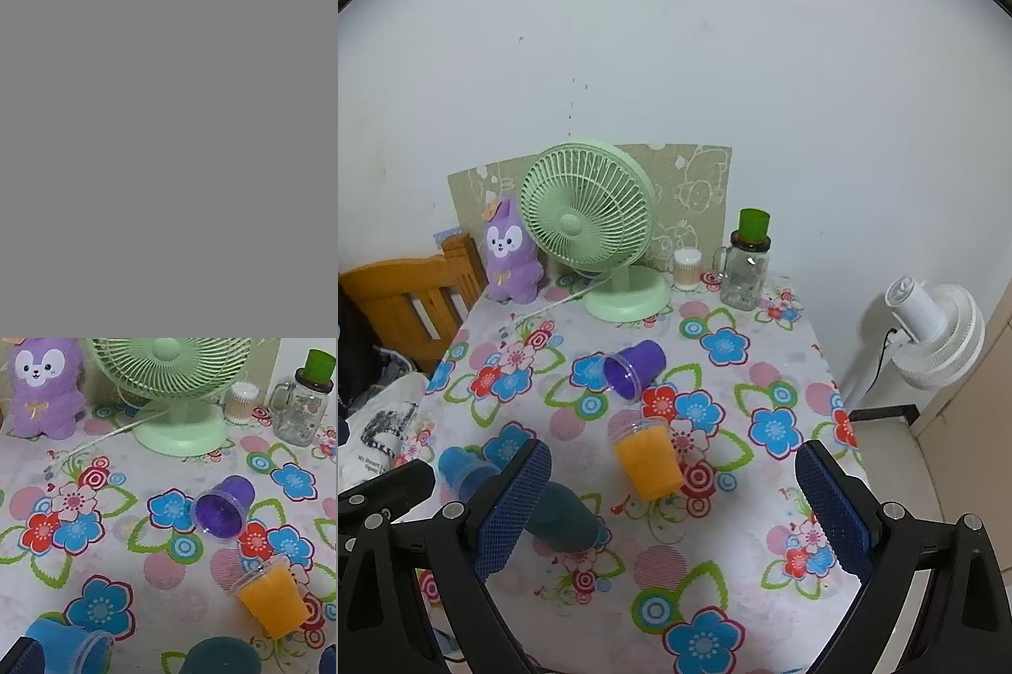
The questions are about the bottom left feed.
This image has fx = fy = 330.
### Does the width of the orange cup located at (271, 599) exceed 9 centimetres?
no

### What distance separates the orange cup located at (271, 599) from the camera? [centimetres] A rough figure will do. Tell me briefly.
Along the camera's viewing axis, the orange cup located at (271, 599) is 35 centimetres out.

